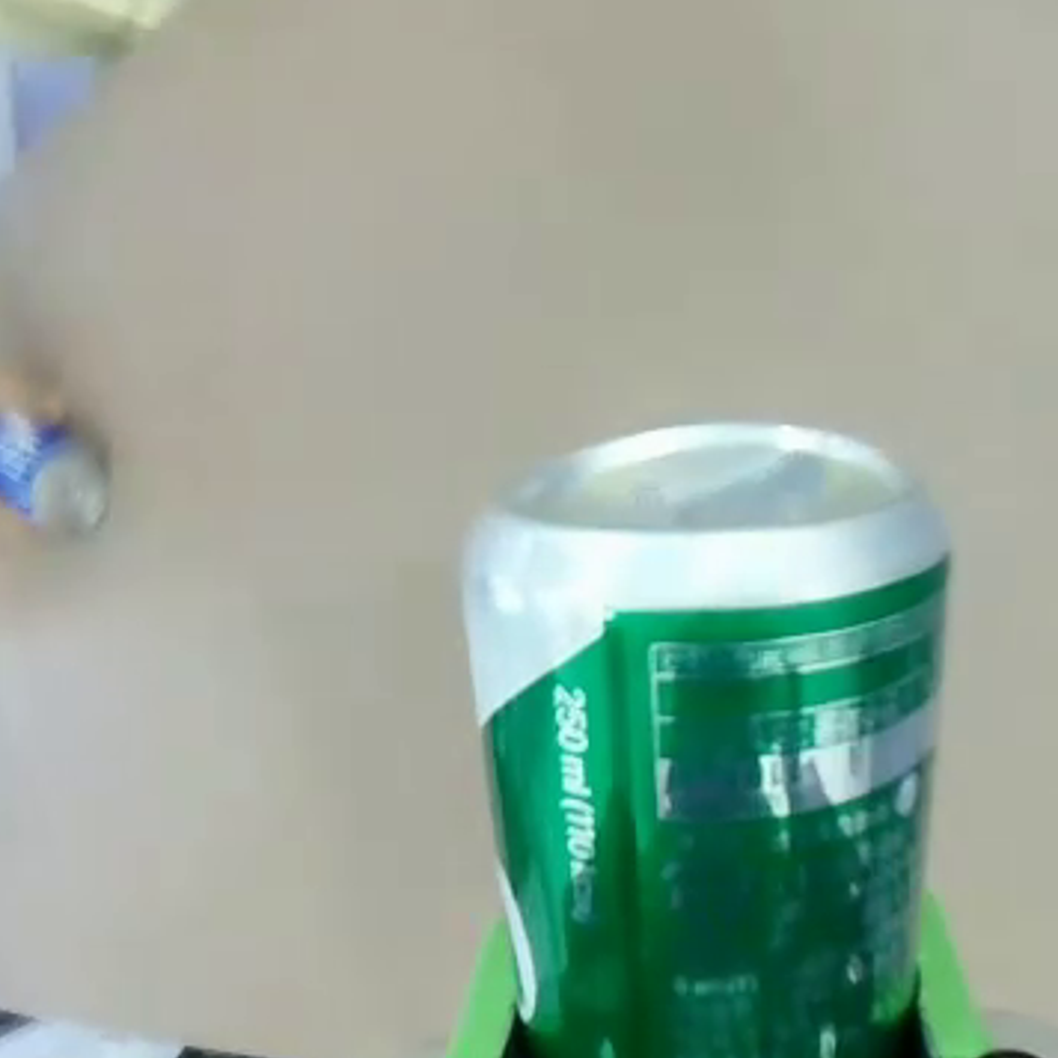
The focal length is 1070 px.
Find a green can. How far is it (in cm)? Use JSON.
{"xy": [714, 780], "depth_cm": 11.1}
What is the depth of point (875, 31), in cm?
33.4
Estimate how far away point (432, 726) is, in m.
0.49
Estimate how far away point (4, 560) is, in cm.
65.7
